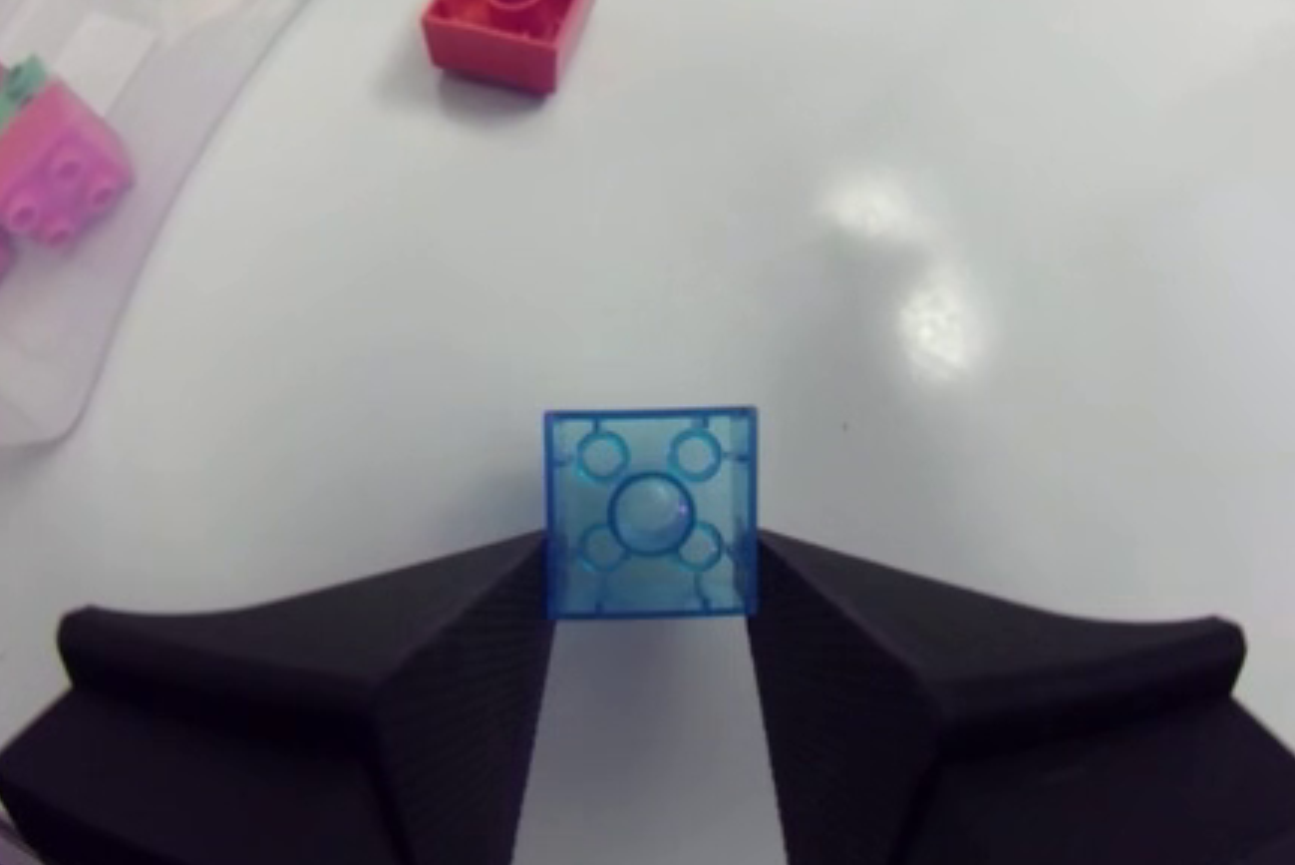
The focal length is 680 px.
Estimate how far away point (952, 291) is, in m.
0.16
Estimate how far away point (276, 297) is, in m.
0.13
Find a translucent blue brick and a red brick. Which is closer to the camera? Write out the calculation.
Translucent blue brick: pixel (653, 513), depth: about 10.3 cm
Red brick: pixel (512, 13), depth: about 13.2 cm
Depths: 10.3 < 13.2
Closer: translucent blue brick
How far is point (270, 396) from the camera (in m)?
0.13
